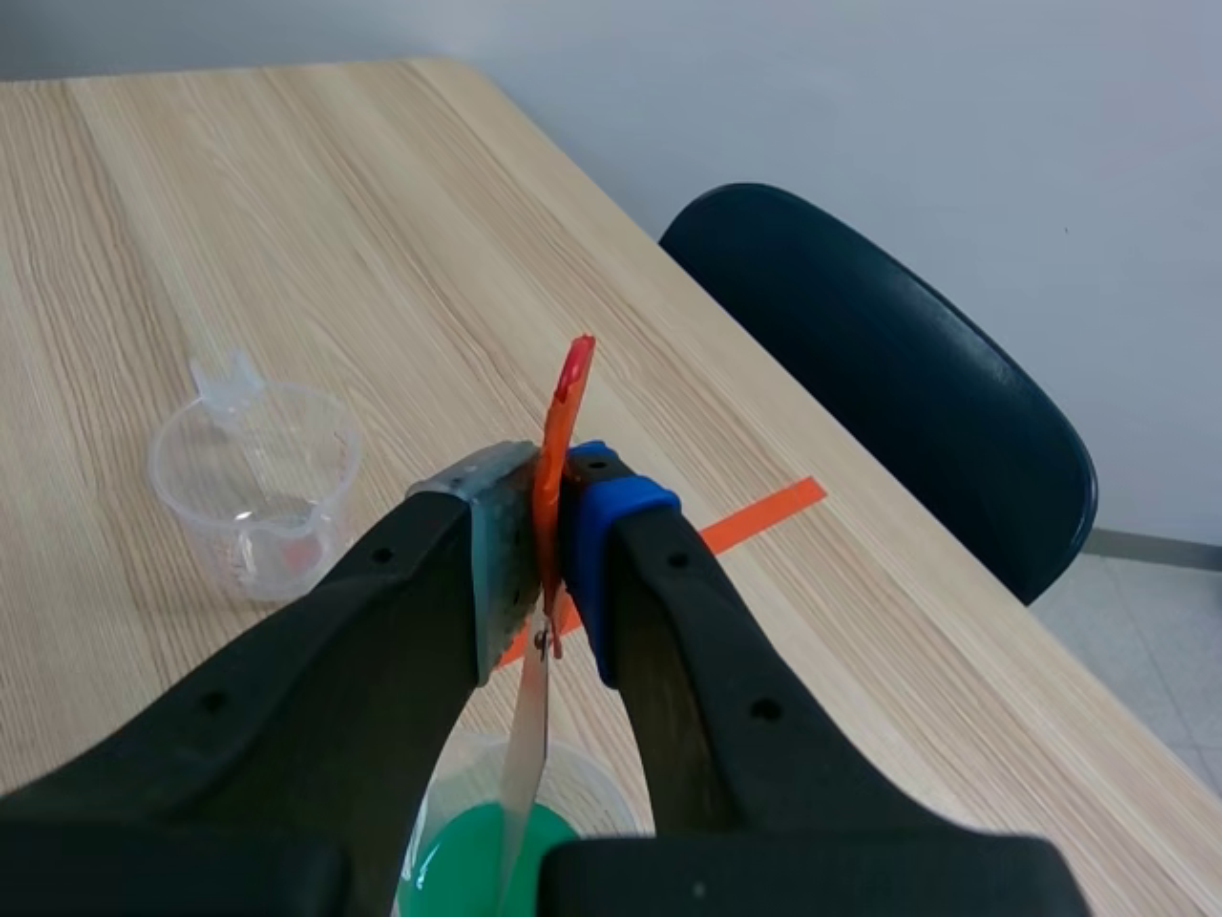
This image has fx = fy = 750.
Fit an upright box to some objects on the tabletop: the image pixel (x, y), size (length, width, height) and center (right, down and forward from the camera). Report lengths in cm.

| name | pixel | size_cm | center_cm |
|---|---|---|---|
| clear plastic cup | [258, 474] | [12.3, 9.2, 8.6] | [-18.2, 1.1, 39.8] |

